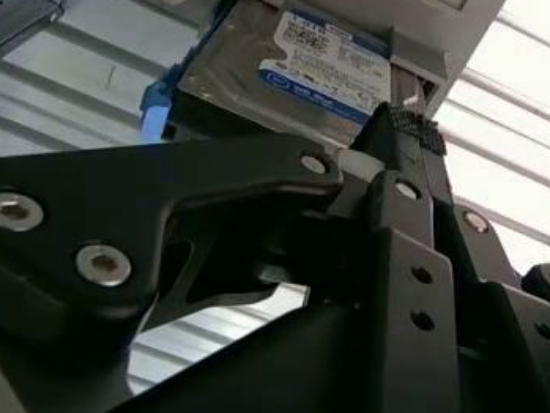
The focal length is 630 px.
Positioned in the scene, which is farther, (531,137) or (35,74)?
(35,74)

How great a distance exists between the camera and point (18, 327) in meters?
0.07

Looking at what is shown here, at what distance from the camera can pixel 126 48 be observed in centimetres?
38.1

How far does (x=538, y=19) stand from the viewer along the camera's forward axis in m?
0.33

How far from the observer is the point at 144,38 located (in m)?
0.38

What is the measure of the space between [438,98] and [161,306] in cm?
29.4

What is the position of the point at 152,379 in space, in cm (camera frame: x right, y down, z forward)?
(-10.1, 14.4, 54.8)

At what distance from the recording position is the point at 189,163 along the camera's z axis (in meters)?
0.10

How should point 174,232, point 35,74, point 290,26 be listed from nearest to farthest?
point 174,232, point 290,26, point 35,74

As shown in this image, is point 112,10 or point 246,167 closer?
point 246,167

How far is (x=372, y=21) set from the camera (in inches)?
13.35

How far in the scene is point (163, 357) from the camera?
0.53 metres

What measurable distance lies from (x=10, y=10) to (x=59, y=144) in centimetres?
11.5

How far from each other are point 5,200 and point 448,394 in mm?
57

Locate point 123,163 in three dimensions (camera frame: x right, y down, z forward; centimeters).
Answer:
(-2.1, -0.6, 9.2)

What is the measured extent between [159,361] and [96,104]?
23.1 centimetres

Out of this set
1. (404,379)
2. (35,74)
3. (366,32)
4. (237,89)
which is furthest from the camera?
(35,74)

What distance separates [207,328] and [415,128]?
380mm

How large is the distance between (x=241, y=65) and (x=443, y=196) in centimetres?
13.6

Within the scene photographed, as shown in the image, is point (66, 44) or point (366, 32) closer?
point (366, 32)

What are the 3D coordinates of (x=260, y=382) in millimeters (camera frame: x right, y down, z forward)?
(-1, 20, 74)

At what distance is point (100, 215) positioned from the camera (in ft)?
0.27

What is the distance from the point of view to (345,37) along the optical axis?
318 millimetres
